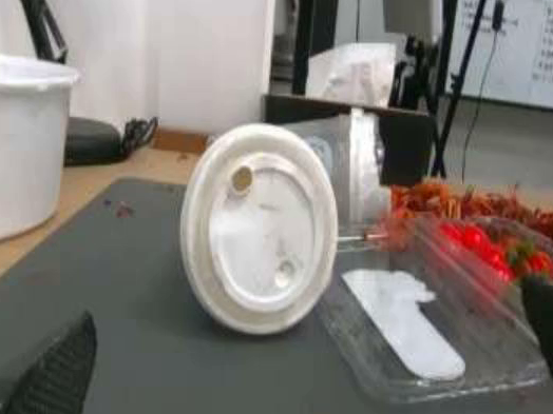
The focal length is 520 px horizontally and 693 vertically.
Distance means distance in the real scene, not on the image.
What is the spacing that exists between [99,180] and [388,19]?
1215 millimetres

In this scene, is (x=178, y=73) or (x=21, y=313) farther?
(x=178, y=73)

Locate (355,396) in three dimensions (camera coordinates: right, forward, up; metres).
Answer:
(0.039, 0.252, -0.071)

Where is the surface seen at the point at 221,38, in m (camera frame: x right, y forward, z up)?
(-0.078, 0.733, 0.176)

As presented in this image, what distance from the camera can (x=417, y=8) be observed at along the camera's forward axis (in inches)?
52.52

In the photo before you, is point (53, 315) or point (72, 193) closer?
point (53, 315)

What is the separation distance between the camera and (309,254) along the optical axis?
288 mm

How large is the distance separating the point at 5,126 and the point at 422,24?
1156 millimetres

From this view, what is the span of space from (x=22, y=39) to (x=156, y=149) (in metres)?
0.246

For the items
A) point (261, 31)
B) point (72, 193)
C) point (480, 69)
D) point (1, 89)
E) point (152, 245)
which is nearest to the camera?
point (1, 89)

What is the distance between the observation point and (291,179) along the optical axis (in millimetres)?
284

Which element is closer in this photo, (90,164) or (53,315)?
(53,315)

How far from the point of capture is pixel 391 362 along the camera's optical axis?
28.2cm

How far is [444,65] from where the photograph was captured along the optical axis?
2.350m

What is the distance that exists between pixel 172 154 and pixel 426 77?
5.154 feet

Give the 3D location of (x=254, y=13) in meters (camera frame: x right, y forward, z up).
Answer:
(-0.031, 0.728, 0.200)

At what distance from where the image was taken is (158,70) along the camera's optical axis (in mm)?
753

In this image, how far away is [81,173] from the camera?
1.908 feet

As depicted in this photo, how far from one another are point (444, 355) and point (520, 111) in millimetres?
2658

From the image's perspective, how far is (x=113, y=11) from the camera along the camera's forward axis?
0.770 metres

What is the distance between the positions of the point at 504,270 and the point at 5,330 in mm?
325

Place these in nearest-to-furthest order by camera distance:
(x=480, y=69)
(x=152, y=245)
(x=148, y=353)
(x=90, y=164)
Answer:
(x=148, y=353), (x=152, y=245), (x=90, y=164), (x=480, y=69)

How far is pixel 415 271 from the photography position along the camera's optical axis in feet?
1.273
